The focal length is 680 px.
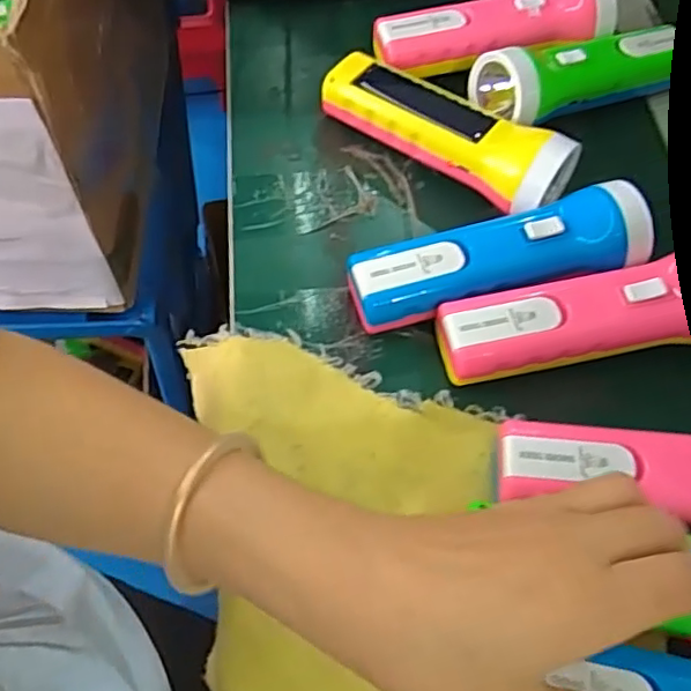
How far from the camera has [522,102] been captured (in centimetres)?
43.3

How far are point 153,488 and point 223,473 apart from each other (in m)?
0.03

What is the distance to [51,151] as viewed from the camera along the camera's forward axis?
0.41 metres

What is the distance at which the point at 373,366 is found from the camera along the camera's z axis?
0.37 m

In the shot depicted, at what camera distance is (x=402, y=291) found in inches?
14.03

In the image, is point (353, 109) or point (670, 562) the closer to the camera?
point (670, 562)

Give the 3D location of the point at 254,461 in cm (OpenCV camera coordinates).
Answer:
(-3.4, 4.4, 25.6)

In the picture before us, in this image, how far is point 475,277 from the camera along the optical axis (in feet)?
1.18

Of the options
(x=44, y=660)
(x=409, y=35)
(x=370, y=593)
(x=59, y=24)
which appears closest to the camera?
(x=370, y=593)

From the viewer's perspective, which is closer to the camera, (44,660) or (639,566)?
(639,566)

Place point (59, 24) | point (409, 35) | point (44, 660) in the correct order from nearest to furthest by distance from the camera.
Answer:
point (44, 660)
point (59, 24)
point (409, 35)

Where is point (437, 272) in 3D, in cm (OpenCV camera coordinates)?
(4.8, -3.9, 35.8)

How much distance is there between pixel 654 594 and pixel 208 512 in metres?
0.15

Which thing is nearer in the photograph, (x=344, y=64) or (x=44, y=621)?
(x=44, y=621)

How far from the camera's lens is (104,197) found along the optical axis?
1.598ft

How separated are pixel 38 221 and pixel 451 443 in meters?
0.32

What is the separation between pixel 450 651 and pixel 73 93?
39.0cm

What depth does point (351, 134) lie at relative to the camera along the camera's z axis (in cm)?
44.8

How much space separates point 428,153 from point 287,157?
0.296 ft

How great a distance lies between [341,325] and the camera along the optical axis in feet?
1.24

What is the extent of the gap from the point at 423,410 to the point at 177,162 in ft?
1.47

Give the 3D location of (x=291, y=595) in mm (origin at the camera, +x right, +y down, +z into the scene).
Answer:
(-17, 80, 216)

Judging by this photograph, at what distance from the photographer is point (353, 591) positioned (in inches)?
8.37
